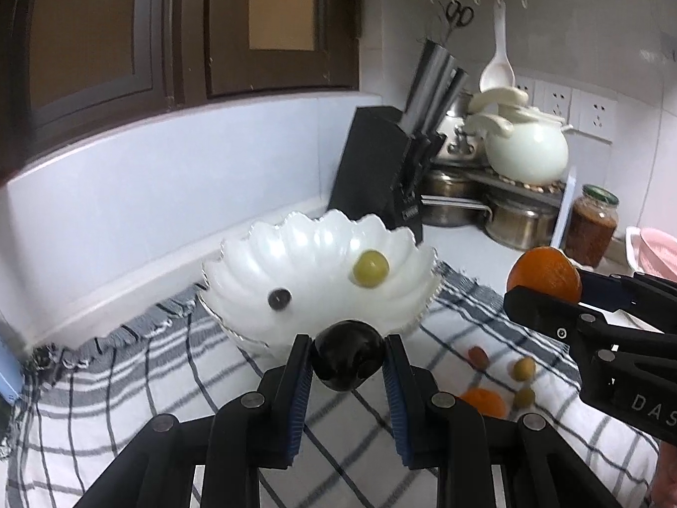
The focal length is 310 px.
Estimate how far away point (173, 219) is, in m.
0.379
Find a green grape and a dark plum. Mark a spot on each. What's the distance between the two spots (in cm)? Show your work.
Green grape: pixel (372, 268), depth ≈ 38.9 cm
Dark plum: pixel (348, 355), depth ≈ 10.6 cm
Difference in the image plane ≈ 4.2 cm
Depth difference = 38.9 − 10.6 = 28.3 cm
Distance = √(difference in the image plane² + depth difference²) = √(4.2² + 28.3²) = 28.6 cm
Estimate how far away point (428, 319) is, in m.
0.365
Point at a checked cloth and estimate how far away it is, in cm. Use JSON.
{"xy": [103, 400], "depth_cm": 23.7}
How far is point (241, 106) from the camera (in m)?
0.384
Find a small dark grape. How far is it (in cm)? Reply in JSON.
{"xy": [280, 298], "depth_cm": 36.4}
